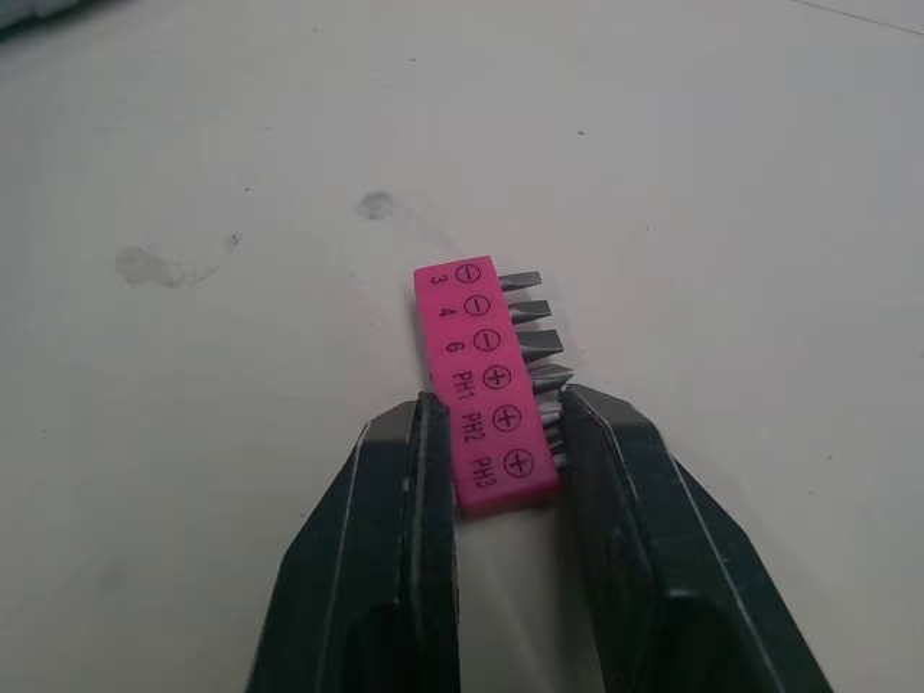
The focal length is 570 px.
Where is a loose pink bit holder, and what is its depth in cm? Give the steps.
Pixel: (488, 384)
Endpoints: (457, 259), (511, 506)
Apparent span = √((511 - 457)² + (506 - 259)²) = 253 px
Actual span ≈ 4.6 cm
Distance from the camera = focal length × actual span / apparent span = 570 × 4.6 / 253 = 10.4 cm
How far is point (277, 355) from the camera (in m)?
0.11
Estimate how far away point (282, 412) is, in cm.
10.5
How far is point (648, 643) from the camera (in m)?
0.06
